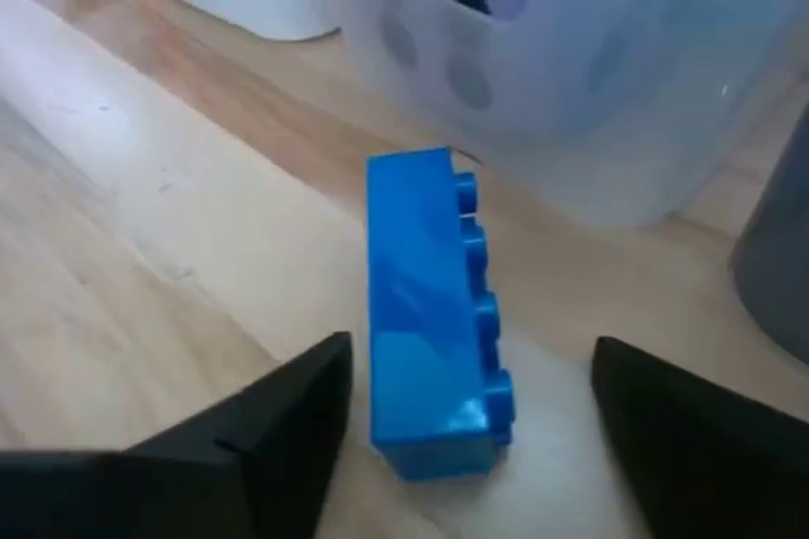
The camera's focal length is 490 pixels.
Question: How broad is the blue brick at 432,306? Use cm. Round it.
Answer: roughly 2 centimeters

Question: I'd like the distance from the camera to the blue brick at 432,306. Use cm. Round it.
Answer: The camera is 9 centimeters from the blue brick at 432,306.

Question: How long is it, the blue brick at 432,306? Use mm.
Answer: close to 67 millimeters

